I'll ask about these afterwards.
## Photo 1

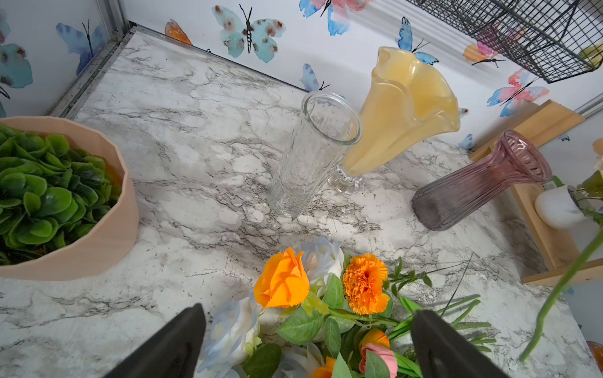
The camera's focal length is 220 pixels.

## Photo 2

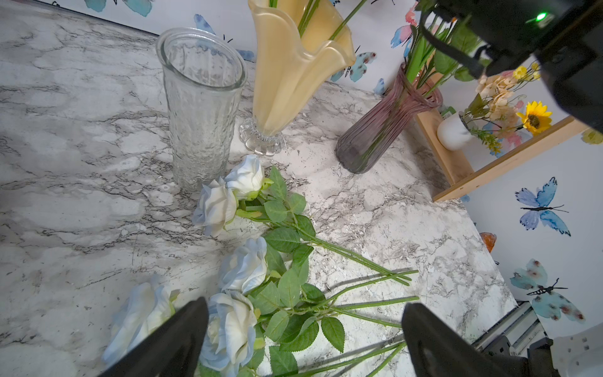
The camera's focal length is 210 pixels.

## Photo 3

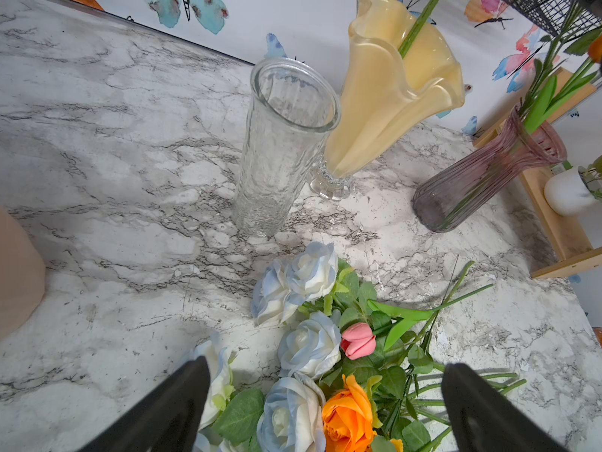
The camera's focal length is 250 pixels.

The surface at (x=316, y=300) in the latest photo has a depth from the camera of 30.5 centimeters.
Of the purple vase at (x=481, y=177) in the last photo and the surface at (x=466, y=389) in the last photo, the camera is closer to the surface at (x=466, y=389) in the last photo.
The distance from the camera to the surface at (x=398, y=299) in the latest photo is 38.7 centimeters.
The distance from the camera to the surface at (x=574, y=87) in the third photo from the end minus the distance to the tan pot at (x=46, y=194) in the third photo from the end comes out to 37.7 centimeters.
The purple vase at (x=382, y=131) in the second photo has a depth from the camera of 40.9 centimeters.
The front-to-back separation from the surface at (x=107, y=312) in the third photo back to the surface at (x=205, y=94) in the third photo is 16.5 centimeters.
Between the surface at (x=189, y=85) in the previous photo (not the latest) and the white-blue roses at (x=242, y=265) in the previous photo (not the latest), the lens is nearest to the surface at (x=189, y=85) in the previous photo (not the latest).
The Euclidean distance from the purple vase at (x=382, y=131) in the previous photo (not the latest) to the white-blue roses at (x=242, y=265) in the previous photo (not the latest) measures 33.4 centimeters.
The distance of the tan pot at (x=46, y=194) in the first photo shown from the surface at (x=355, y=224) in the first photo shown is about 41.0 centimeters.
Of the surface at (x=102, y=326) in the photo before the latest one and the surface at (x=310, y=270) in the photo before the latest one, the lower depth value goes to the surface at (x=102, y=326) in the photo before the latest one.
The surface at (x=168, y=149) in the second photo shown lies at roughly 34.8 centimeters from the camera.
